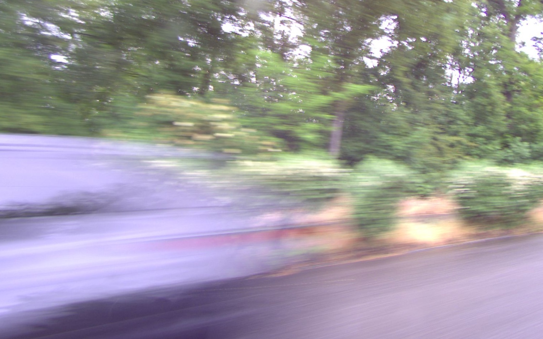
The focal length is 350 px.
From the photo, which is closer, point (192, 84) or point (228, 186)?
point (228, 186)

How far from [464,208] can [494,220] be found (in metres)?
1.45

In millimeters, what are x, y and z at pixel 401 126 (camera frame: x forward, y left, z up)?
(16727, -6225, 1988)

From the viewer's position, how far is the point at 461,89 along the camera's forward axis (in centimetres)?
2158

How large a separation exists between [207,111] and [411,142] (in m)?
8.80

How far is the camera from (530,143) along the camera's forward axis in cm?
2087

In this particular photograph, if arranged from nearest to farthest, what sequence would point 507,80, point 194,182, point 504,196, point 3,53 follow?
1. point 194,182
2. point 504,196
3. point 3,53
4. point 507,80

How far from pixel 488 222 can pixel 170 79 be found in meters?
12.7

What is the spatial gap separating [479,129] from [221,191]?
75.4 ft

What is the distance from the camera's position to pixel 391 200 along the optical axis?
6100 millimetres

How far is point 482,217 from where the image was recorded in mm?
8400

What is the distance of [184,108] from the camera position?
392 inches

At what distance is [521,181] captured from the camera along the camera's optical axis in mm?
8218

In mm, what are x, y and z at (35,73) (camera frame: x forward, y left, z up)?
(11355, 7426, 2922)

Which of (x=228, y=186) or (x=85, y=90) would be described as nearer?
(x=228, y=186)

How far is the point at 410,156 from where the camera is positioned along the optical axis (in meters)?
15.3

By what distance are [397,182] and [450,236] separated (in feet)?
6.77

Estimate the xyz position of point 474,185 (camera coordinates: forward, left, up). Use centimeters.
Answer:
(729, -425, -32)

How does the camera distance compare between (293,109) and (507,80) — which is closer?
(293,109)

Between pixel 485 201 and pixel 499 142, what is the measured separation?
1811 centimetres

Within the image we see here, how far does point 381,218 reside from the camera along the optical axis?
20.5 feet

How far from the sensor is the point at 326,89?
14331 millimetres

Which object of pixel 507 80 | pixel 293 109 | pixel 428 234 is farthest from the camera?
pixel 507 80
